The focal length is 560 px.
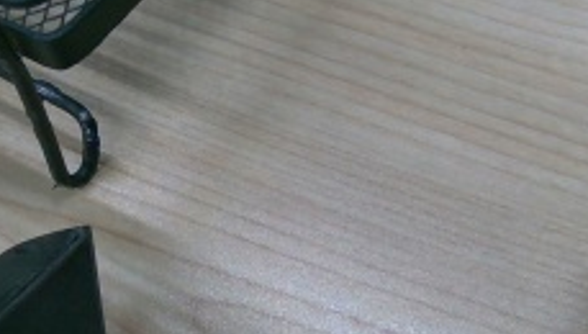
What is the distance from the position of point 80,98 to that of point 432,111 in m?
0.076

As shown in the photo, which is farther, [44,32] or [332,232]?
[332,232]

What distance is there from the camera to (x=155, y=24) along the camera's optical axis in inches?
5.34

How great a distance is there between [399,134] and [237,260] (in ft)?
0.138

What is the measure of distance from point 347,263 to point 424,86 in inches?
1.76

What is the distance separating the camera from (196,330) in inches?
3.84

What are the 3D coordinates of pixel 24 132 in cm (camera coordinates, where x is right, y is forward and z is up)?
(-5.7, 12.1, 0.7)

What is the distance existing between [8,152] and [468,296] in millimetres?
97

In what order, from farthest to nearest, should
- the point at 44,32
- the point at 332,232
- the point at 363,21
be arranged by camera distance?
the point at 363,21 > the point at 332,232 > the point at 44,32

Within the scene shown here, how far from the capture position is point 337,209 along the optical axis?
0.355 feet

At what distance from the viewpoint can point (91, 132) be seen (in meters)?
0.109

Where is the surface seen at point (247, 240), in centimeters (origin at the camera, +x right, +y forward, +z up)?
(-0.9, 10.6, -1.4)

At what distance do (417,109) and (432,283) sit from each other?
3.9 cm

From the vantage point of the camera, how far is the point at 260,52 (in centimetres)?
13.0

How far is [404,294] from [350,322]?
0.011 meters

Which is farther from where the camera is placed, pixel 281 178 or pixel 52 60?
pixel 281 178

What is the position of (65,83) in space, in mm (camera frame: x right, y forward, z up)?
(-51, 128, 18)

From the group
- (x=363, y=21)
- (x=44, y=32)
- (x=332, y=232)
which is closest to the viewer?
(x=44, y=32)

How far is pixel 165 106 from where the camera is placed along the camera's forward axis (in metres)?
0.123

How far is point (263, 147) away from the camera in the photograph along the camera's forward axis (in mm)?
116

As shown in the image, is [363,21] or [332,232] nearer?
[332,232]

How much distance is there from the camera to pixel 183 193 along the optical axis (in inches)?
4.41

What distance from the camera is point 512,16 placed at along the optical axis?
13.1cm
